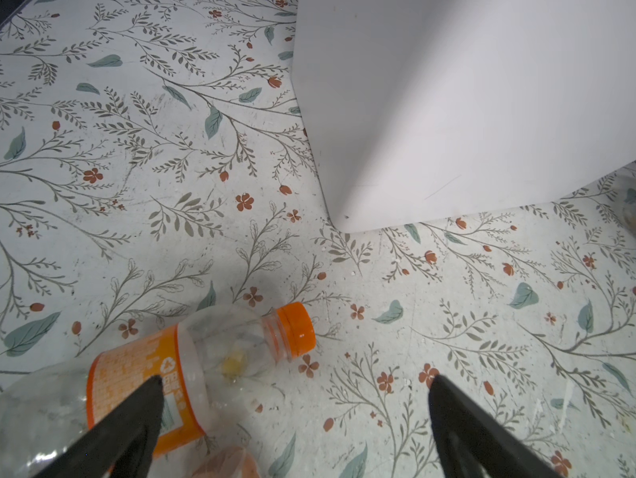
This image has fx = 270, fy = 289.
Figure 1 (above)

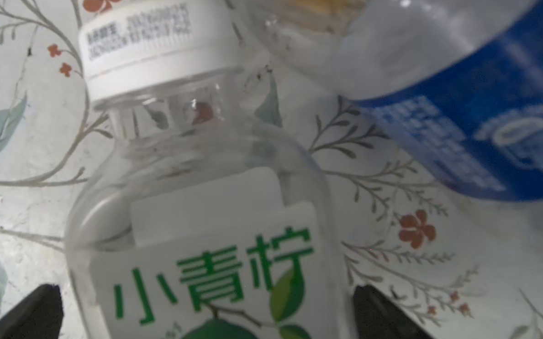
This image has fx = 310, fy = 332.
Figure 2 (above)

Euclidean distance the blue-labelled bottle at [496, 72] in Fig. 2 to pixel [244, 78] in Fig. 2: 6.5 cm.
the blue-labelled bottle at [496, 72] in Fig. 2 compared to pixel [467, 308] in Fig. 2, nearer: The blue-labelled bottle at [496, 72] in Fig. 2.
